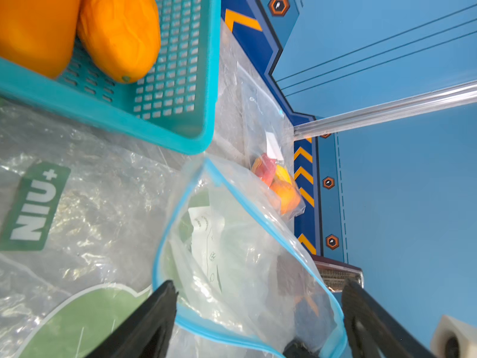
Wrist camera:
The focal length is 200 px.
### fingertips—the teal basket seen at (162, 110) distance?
19.6 centimeters

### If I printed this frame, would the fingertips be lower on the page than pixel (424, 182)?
yes

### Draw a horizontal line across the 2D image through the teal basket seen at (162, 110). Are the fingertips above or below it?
below

